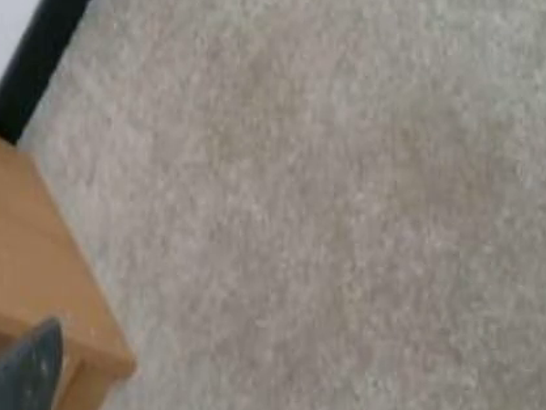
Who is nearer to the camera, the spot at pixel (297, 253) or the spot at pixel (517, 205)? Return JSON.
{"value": "spot at pixel (517, 205)"}
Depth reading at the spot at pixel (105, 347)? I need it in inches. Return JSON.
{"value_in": 23.2}
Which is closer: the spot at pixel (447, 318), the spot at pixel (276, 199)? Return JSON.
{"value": "spot at pixel (447, 318)"}
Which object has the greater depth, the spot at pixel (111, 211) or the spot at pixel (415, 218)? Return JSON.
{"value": "spot at pixel (111, 211)"}
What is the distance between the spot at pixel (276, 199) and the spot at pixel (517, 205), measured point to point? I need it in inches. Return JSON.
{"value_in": 8.5}
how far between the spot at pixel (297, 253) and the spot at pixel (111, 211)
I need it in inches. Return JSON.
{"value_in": 10.0}
